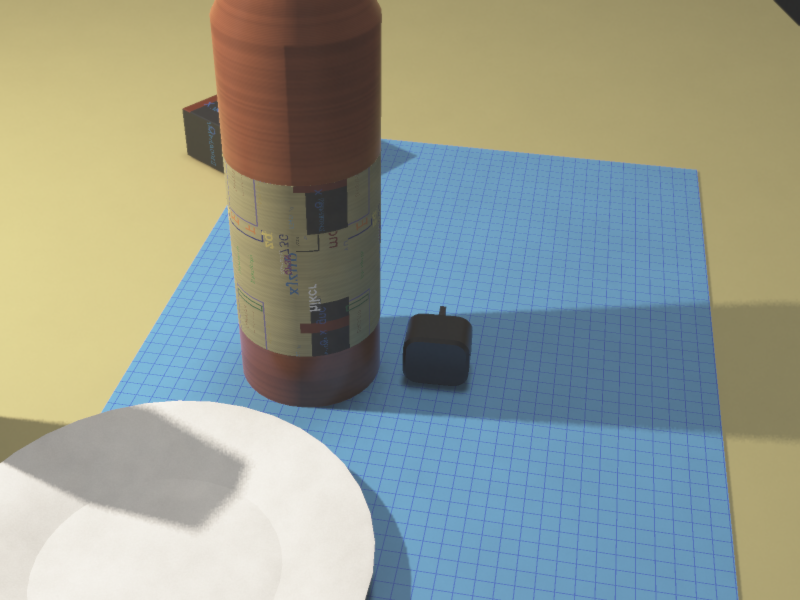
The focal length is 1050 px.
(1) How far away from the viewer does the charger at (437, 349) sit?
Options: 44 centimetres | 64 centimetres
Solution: 64 centimetres
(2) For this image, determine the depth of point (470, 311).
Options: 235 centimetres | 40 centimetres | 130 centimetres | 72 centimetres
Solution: 72 centimetres
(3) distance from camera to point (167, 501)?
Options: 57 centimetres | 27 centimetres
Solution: 57 centimetres
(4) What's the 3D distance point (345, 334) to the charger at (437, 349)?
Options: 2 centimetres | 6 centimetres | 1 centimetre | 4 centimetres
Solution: 6 centimetres
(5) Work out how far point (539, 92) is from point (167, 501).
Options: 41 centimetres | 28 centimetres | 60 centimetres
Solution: 60 centimetres
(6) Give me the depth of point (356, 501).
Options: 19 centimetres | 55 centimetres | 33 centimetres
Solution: 55 centimetres
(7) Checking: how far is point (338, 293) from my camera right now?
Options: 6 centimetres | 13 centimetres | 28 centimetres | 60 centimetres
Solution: 60 centimetres
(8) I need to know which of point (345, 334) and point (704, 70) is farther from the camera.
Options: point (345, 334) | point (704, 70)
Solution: point (704, 70)
